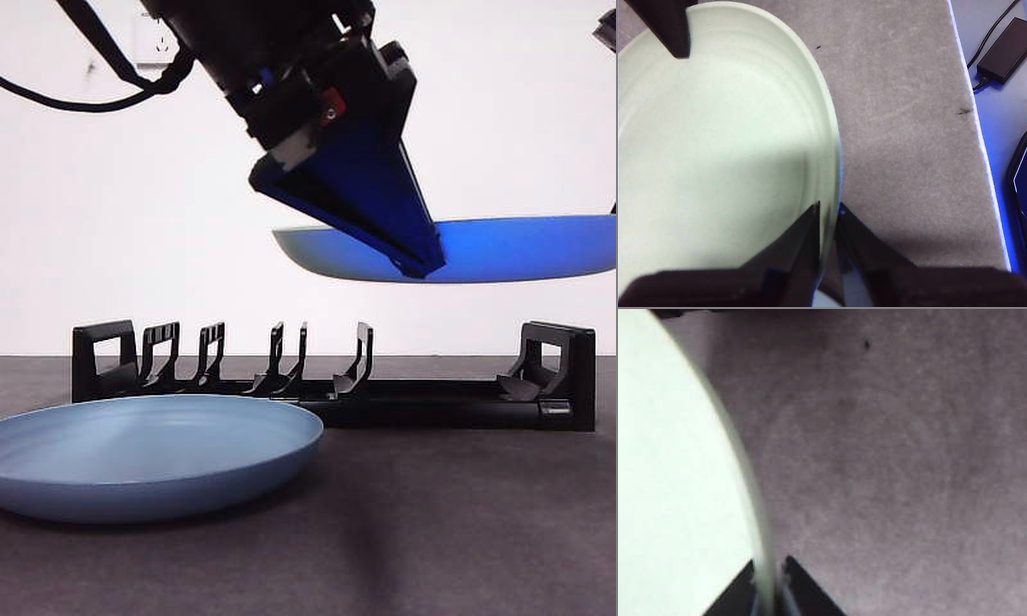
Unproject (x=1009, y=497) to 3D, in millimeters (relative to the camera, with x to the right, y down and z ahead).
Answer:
(79, 15, 231)

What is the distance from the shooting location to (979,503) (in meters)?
0.237

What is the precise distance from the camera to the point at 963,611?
0.237 meters

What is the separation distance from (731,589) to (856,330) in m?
0.191

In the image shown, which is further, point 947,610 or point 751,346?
point 751,346

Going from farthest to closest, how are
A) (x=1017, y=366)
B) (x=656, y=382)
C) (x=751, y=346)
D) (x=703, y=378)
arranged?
(x=751, y=346) > (x=1017, y=366) > (x=656, y=382) > (x=703, y=378)

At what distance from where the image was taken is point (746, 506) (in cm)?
11.5

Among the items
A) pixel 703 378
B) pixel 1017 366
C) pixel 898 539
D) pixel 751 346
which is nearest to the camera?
pixel 703 378

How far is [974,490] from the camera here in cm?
23.8

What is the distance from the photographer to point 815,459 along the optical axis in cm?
27.8

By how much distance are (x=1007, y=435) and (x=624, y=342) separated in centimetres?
16.1

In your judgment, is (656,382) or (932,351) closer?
(656,382)

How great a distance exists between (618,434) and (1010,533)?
0.540 feet

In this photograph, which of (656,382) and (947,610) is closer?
(656,382)

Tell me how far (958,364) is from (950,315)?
2.3 centimetres

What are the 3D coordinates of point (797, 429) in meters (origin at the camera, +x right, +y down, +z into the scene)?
(-0.014, -0.018, 0.285)

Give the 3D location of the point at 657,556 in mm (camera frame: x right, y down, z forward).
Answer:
(-54, 31, 167)

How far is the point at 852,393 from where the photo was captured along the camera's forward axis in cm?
27.0

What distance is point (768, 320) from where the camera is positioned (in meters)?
0.298

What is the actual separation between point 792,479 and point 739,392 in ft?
0.210

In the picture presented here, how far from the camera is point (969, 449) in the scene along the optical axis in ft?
0.788

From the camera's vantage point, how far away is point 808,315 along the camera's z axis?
0.285 meters

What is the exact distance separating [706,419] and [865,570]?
0.478 feet
